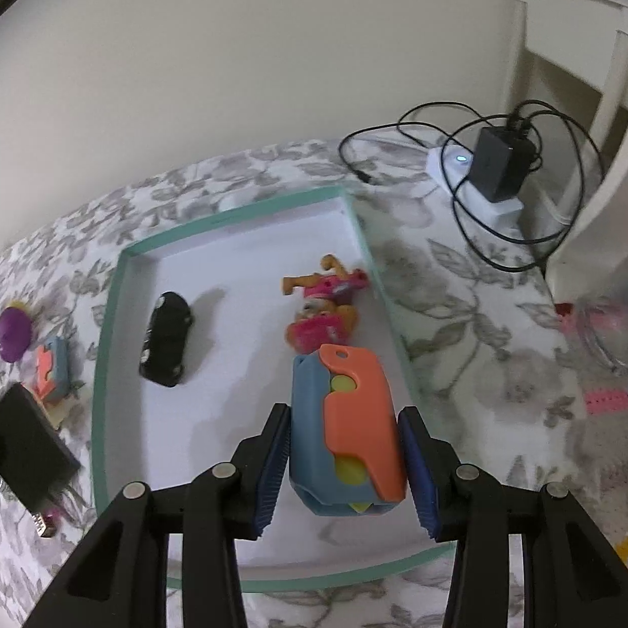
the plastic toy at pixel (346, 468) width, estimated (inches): 1.5
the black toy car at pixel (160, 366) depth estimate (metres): 0.191
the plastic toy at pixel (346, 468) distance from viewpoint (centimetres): 9.6
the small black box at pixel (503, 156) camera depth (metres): 0.202
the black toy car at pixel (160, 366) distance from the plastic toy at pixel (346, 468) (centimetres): 16.2
